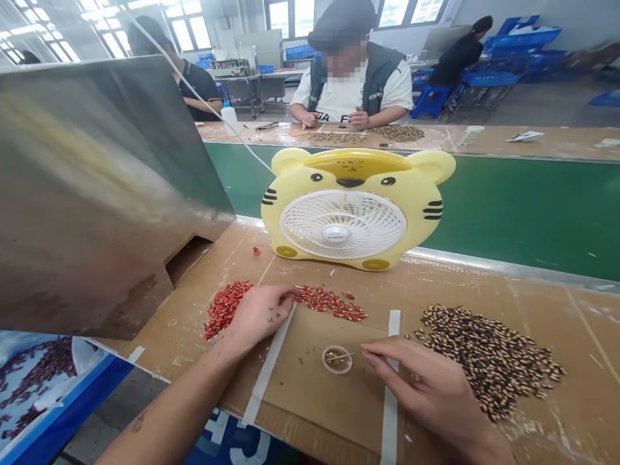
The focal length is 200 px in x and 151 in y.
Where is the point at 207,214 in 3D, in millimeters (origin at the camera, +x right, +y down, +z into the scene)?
(-223, -51, 405)

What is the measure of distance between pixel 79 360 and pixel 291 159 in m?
0.772

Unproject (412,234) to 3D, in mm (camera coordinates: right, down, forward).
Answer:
(142, 4, 321)

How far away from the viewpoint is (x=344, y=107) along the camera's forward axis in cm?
105.8

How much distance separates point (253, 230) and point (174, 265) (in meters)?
0.216

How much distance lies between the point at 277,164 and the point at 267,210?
0.096 meters

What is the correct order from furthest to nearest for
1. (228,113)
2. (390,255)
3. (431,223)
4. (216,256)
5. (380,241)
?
(228,113) > (216,256) > (390,255) > (380,241) > (431,223)

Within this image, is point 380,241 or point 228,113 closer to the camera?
point 380,241

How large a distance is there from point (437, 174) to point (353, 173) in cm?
9.0

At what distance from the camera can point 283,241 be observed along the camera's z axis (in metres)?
0.383

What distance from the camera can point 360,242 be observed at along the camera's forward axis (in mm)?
338

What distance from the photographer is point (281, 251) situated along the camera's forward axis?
41.2 centimetres

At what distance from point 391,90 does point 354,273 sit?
1164mm

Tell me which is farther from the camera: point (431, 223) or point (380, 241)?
point (380, 241)

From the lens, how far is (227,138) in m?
0.934

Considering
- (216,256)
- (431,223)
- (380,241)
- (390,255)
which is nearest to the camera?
(431,223)

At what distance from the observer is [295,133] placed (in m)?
1.022

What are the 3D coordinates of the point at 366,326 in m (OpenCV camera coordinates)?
(0.088, 0.203, 0.355)

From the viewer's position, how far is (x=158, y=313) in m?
0.342

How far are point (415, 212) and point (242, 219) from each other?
1.330ft

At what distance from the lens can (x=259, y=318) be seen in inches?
10.62

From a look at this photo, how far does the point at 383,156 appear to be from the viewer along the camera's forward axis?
0.235 metres
